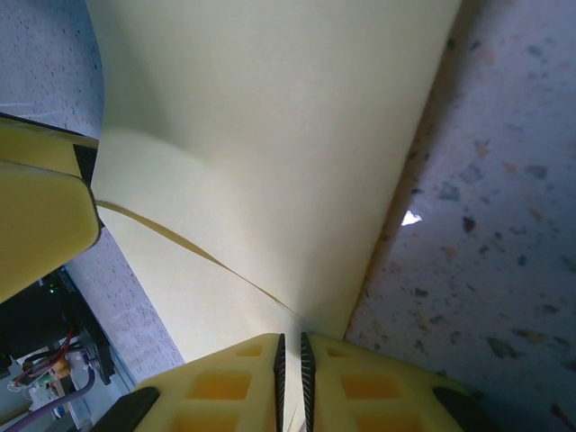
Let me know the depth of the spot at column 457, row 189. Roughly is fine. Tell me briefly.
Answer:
Maybe 54 millimetres.
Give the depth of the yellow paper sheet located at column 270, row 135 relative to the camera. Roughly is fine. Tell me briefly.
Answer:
It's roughly 78 millimetres from the lens.
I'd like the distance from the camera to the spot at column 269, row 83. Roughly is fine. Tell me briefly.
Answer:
Around 74 millimetres.
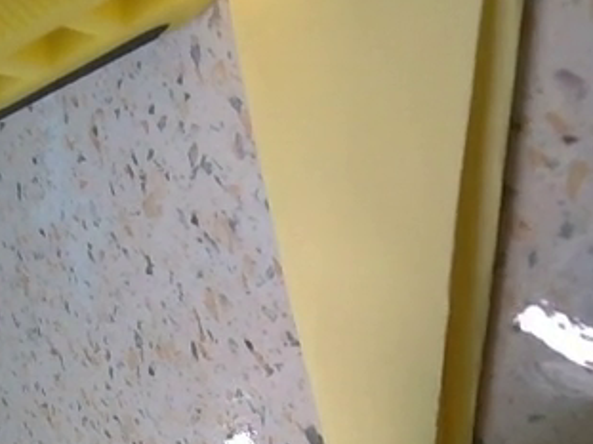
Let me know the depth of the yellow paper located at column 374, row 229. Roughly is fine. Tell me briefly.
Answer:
Maybe 79 millimetres.
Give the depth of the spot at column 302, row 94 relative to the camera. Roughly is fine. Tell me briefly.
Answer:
It's roughly 85 millimetres from the lens.
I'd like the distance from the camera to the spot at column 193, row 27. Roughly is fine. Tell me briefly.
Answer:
Around 106 millimetres.
